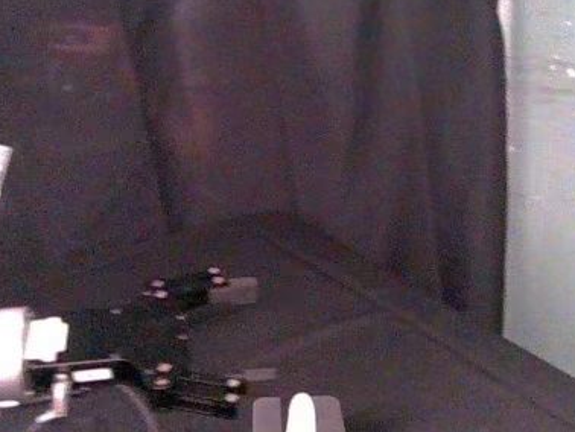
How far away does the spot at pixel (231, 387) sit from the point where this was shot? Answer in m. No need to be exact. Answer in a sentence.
Relative to the camera, the spot at pixel (231, 387) sits at a depth of 0.36 meters.
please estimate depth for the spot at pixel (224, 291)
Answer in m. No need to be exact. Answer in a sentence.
Seen from the camera, the spot at pixel (224, 291) lies at a depth of 0.43 meters.
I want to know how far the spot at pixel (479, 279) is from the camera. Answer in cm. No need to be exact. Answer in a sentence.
From the viewpoint of this photo, the spot at pixel (479, 279) is 91 centimeters away.
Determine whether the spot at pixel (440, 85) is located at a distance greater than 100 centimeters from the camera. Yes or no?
no
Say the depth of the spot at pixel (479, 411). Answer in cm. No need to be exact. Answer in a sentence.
Looking through the camera, the spot at pixel (479, 411) is about 47 centimeters away.
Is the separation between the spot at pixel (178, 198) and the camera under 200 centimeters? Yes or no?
yes
